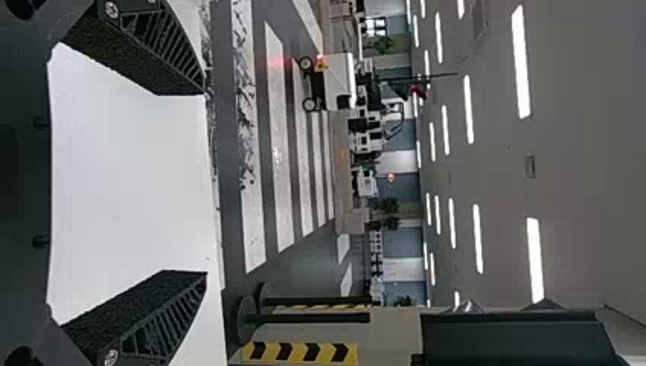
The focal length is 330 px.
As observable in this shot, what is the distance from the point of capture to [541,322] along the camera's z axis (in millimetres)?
1370

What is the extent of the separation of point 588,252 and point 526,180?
129.8cm

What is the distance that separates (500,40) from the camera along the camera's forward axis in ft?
14.576

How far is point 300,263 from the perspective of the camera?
3894 millimetres

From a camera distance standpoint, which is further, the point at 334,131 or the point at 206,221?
the point at 334,131

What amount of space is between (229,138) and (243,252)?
82.6 centimetres

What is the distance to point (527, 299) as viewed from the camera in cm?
401.1

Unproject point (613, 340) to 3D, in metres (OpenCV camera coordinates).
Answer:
(1.760, 0.984, 2.032)

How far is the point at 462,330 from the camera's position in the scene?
1418 millimetres

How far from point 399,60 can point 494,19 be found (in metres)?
8.218

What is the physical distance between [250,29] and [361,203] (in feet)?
25.466

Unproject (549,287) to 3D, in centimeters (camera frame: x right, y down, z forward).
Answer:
(232.9, 111.7, 345.8)

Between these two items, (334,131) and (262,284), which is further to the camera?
(334,131)

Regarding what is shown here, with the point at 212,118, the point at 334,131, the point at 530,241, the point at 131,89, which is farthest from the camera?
the point at 334,131

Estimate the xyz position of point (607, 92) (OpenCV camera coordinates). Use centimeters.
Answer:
(206.2, -66.1, 242.6)

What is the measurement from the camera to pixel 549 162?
10.891 feet

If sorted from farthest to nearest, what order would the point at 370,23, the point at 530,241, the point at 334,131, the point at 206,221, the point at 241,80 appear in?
the point at 370,23
the point at 334,131
the point at 530,241
the point at 241,80
the point at 206,221

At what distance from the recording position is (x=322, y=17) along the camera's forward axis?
642.5 cm

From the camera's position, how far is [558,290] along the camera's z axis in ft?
10.732

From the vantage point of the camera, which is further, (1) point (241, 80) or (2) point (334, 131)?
(2) point (334, 131)

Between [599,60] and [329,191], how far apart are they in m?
4.335

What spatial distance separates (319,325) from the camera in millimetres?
2500

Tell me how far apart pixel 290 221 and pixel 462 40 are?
5.139 m
